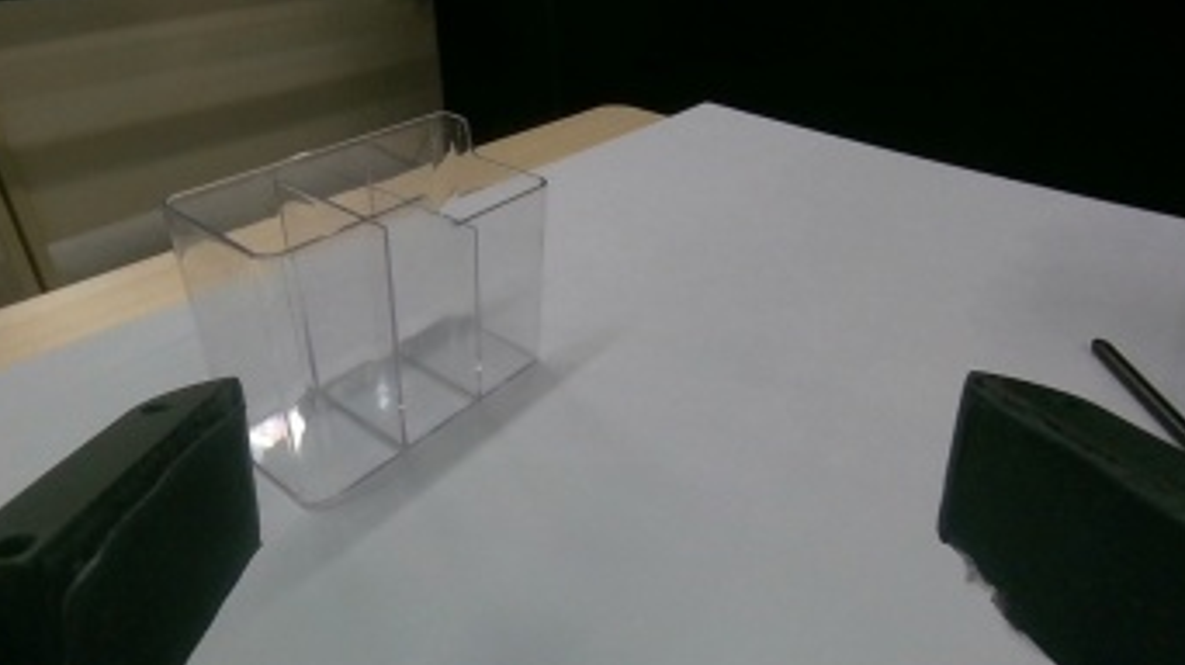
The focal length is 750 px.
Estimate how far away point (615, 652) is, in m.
0.220
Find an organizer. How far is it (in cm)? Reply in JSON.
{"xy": [362, 320], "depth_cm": 24.1}
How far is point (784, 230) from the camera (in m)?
0.456
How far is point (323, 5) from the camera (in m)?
1.547
